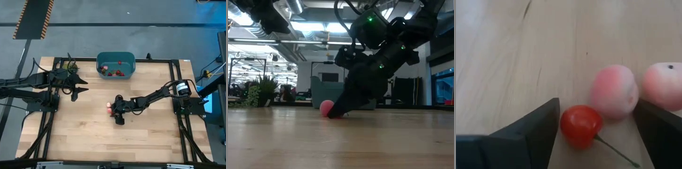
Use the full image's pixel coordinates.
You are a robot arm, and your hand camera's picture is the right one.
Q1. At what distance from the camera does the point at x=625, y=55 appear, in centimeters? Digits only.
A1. 11.8

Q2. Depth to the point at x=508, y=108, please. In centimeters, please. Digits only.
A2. 11.1

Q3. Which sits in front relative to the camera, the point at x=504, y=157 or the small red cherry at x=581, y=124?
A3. point at x=504, y=157

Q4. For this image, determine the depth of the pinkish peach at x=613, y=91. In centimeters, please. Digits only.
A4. 8.4

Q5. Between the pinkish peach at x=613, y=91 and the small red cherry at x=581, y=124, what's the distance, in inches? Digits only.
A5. 1.0

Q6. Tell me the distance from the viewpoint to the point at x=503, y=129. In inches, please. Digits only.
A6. 2.6

